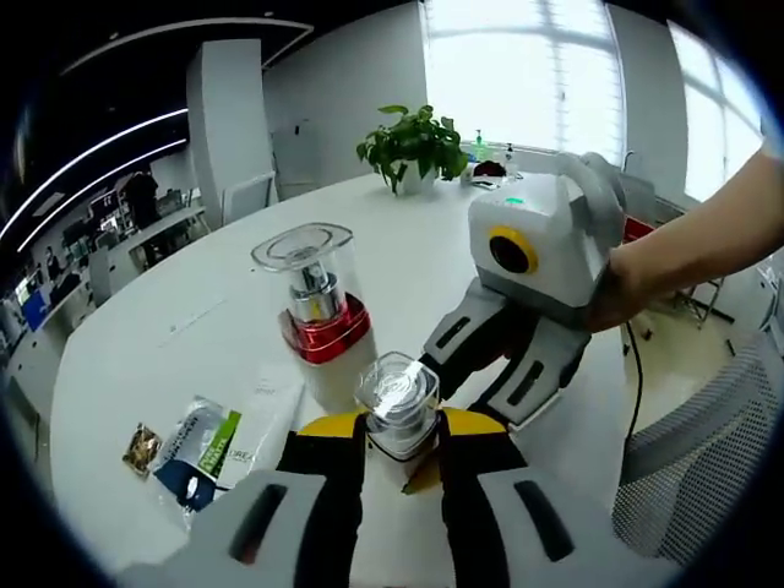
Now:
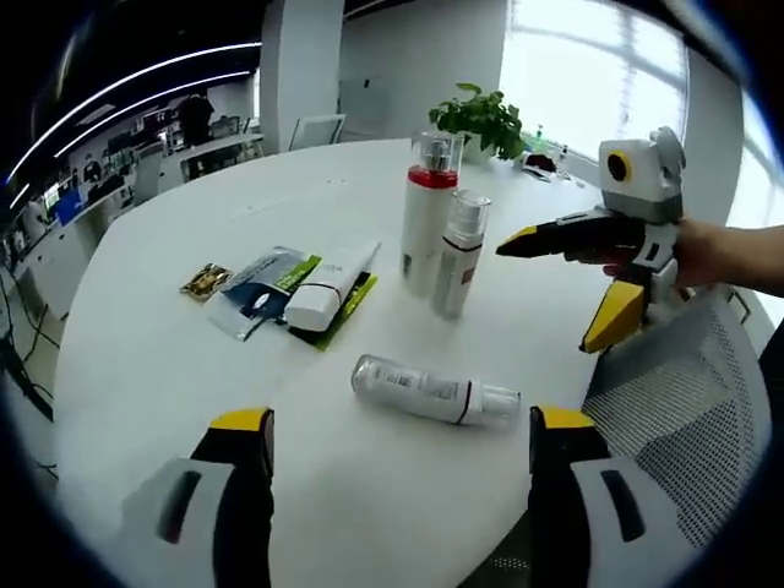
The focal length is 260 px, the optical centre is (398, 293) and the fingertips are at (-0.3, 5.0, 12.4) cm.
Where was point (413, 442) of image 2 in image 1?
out of view
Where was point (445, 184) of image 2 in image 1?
[333, 352]
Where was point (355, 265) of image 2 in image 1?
[279, 423]
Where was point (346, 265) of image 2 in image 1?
[268, 426]
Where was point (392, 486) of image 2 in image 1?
out of view
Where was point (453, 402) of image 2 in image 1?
out of view
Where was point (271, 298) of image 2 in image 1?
[200, 483]
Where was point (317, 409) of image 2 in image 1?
out of view
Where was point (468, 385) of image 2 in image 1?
out of view
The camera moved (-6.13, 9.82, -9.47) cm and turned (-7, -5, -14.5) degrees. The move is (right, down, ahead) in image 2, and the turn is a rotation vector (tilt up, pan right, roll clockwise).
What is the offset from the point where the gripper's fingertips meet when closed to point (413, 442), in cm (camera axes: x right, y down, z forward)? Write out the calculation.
Match in image 1: out of view, so can't triangulate
Depth by eye ≈ 16.4 cm
Right of the camera ≈ 1.1 cm
Down from the camera ≈ 10.7 cm
From the fingertips = (right, down, depth) - fingertips = (1.1, 10.7, 16.4) - (-0.3, 5.0, 12.4) = (1.4, 5.7, 4.0) cm
Between the fingers? no
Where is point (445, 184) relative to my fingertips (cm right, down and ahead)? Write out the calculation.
Match in image 1: (333, 352)
Lens distortion: too large to triangulate
Depth by eye ≈ 20.9 cm
Right of the camera ≈ 4.1 cm
Down from the camera ≈ -9.5 cm
From the fingertips = (right, down, depth) - fingertips = (4.1, -9.5, 20.9) - (-0.3, 5.0, 12.4) = (4.4, -14.5, 8.5) cm
Between the fingers? no
